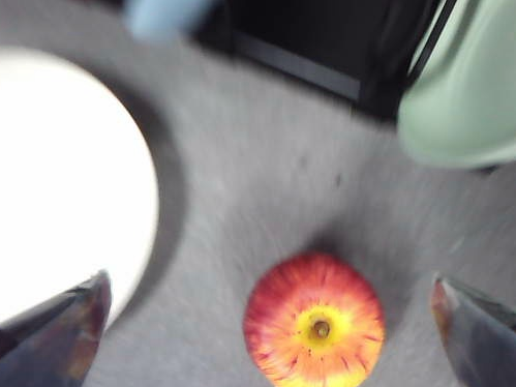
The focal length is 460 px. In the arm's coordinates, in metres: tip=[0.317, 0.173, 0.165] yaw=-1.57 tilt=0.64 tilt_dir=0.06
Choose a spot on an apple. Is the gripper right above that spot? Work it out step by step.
Apple: at (314, 327)
Where the gripper would land: (279, 301)
Offset right in the image ≈ 0.016 m
Offset up in the image ≈ -0.012 m
Image right, in the arm's axes = (cos(yaw), sin(yaw)) = (cos(-1.57), sin(-1.57)) = (0.001, -1.000)
Image up, in the arm's axes = (-sin(yaw), cos(yaw)) = (1.000, 0.001)
Move = offset right × image right + offset up × image up = 0.016 × (0.001, -1.000) + (-0.012) × (1.000, 0.001) = (-0.012, -0.016) m
New position = tip + move = (0.317, 0.173) + (-0.012, -0.016) = (0.305, 0.157) m
Distance to move = √((-0.012)² + (-0.016)²) = 0.02000 m
Lined up (within 0.02 m)? 0.02000 ≥ 0.02, so no
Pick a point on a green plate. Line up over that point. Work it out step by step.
Green plate: at (498, 73)
Where the gripper would land: (279, 301)
Offset right in the image ≈ 0.105 m
Offset up in the image ≈ 0.107 m
Image right, in the arm's axes = (cos(yaw), sin(yaw)) = (cos(-1.57), sin(-1.57)) = (0.001, -1.000)
Image up, in the arm's axes = (-sin(yaw), cos(yaw)) = (1.000, 0.001)
Move = offset right × image right + offset up × image up = 0.105 × (0.001, -1.000) + 0.107 × (1.000, 0.001) = (0.107, -0.105) m
New position = tip + move = (0.317, 0.173) + (0.107, -0.105) = (0.424, 0.068) m
Distance to move = √(0.107² + (-0.105)²) = 0.150 m
Lined up already (within 0.02 m)? 0.150 ≥ 0.02, so no
